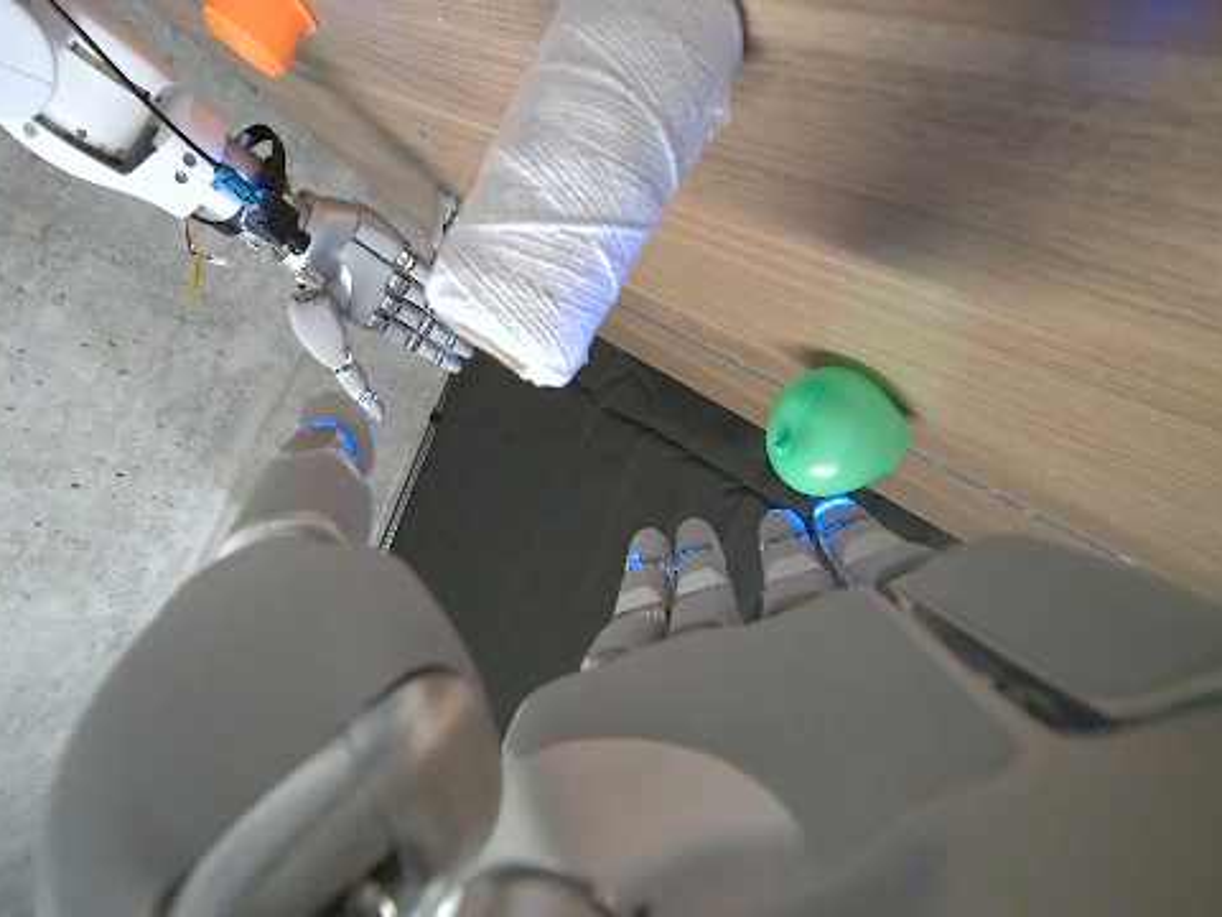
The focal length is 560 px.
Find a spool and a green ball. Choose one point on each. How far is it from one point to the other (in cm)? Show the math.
Spool: at (617, 115), depth ≈ 13.7 cm
Green ball: at (836, 429), depth ≈ 31.5 cm
Offset in the image plane ≈ 15.5 cm
Depth offset = 31.5 - 13.7 = 17.8 cm
Total distance = √(offset in the image plane² + depth offset²) = √(15.5² + 17.8²) = 23.6 cm
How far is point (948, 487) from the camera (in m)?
0.444
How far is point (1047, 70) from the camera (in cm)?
11.3
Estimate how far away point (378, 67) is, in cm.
36.4
